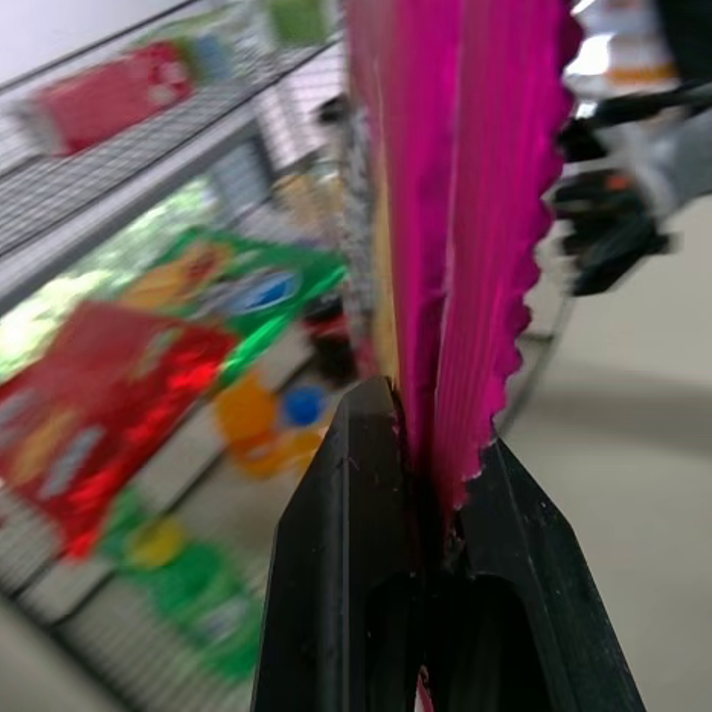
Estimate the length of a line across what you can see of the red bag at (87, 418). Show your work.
Actual size ≈ 13.7 cm
Edges: (16, 492), (181, 322)
Size in pixels = √((181 − 16)² + (492 − 322)²) = 237 px
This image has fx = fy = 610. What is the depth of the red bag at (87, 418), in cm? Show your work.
Depth = focal length × actual size ÷ size in pixels = 610 × 13.7 ÷ 237 = 35.3 cm
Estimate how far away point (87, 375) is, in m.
0.38
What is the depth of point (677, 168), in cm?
38.4
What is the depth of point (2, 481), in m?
0.36
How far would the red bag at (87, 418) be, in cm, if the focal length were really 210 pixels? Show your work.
Depth = focal length × actual size ÷ size in pixels = 210 × 13.7 ÷ 237 = 12.1 cm
